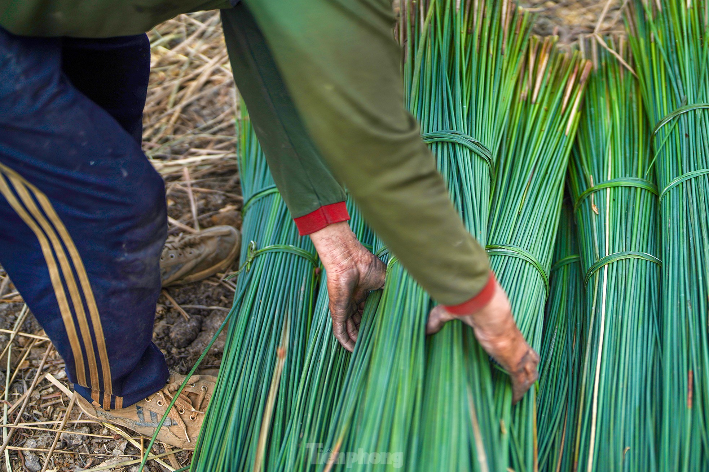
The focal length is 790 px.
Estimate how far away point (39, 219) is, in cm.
115.0
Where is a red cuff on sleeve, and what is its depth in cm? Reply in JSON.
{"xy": [322, 217], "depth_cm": 132.8}
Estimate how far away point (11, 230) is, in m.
1.177
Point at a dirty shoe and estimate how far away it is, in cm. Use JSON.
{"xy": [157, 407], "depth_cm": 141.1}
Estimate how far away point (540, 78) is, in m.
1.630
